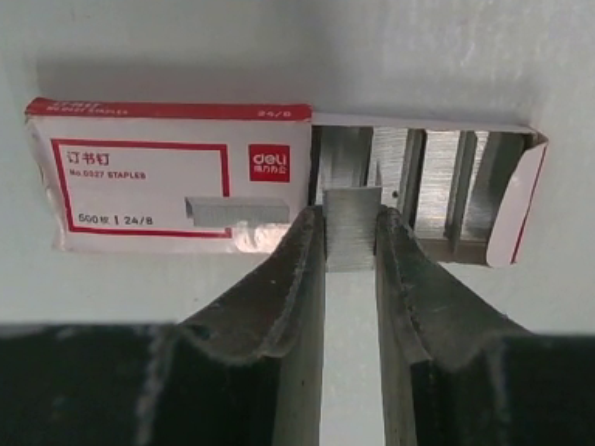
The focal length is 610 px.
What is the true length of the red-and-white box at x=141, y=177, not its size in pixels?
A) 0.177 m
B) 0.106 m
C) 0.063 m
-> C
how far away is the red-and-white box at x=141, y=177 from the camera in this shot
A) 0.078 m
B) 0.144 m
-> B
